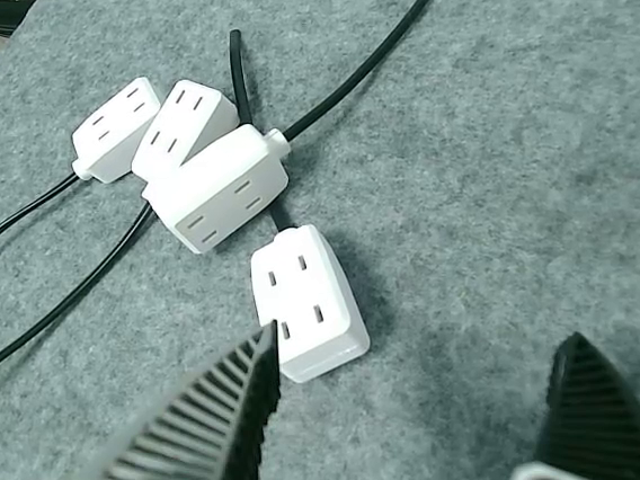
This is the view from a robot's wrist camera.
From this vantage point, how far off is point (410, 5)? Roughly is fine. Spell it out.

Two hundred twenty-two millimetres.

Is point (204, 52) less than 400 millimetres from the camera?

Yes.

In terms of depth, which comes first from the camera: point (348, 281) or point (581, 305)?

Point (581, 305).

